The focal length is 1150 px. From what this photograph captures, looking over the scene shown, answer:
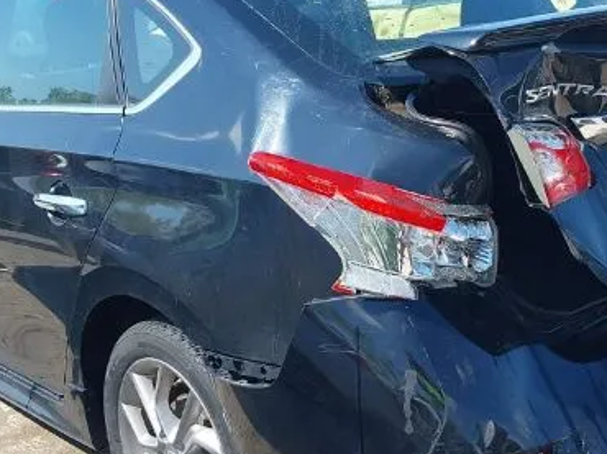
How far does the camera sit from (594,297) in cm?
244

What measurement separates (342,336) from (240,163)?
49 centimetres

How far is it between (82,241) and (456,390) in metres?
1.26

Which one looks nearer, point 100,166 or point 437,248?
point 437,248

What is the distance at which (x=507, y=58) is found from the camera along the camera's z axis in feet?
7.63

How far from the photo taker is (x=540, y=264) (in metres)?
2.41

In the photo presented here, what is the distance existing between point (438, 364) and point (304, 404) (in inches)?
14.1

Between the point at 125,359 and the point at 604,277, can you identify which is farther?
the point at 125,359

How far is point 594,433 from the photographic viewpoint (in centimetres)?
234

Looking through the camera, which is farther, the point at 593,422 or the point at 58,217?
the point at 58,217

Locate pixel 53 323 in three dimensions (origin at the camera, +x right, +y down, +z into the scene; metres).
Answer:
(-0.72, 0.28, 3.38)

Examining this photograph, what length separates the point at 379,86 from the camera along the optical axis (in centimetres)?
256

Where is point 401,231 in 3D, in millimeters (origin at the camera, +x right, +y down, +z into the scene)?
(201, 10, 2360)

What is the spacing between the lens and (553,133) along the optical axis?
235 cm

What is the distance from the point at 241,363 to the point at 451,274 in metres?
0.59

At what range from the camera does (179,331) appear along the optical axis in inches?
114

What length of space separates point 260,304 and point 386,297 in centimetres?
35

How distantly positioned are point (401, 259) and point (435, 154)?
9.0 inches

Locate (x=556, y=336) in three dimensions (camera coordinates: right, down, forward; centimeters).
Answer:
(53, 23, 239)

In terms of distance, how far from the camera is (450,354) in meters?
2.31

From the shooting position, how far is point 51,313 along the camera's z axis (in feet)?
11.0
